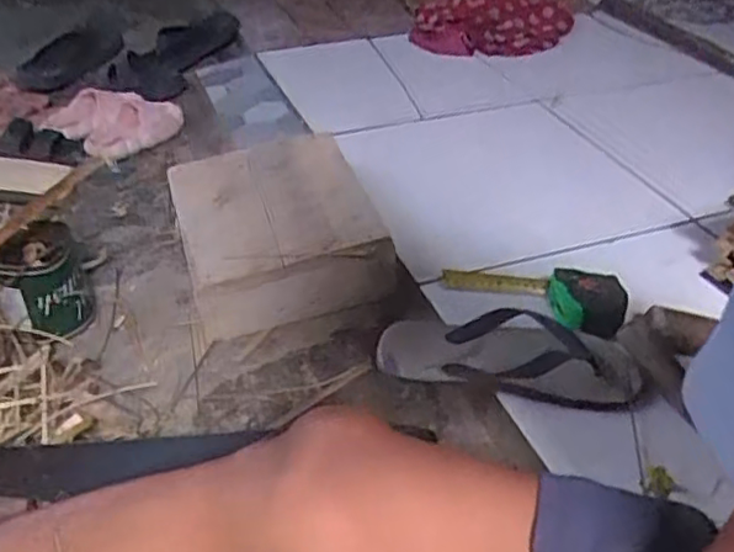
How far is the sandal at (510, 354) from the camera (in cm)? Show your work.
Edge pixels: (378, 340), (645, 386)
Physical span ≈ 27.5 cm
Span in the image = √((645 - 378)² + (386 - 340)²) = 271 px
Focal length ≈ 740 px
Distance from the camera = focal length · physical span / span in the image = 740 · 27.5 / 271 = 75.1 cm
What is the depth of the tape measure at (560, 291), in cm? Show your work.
Edge pixels: (442, 269), (624, 320)
Physical span ≈ 21.2 cm
Span in the image = √((624 - 442)² + (320 - 269)²) = 189 px
Distance from the camera = focal length · physical span / span in the image = 740 · 21.2 / 189 = 83.0 cm
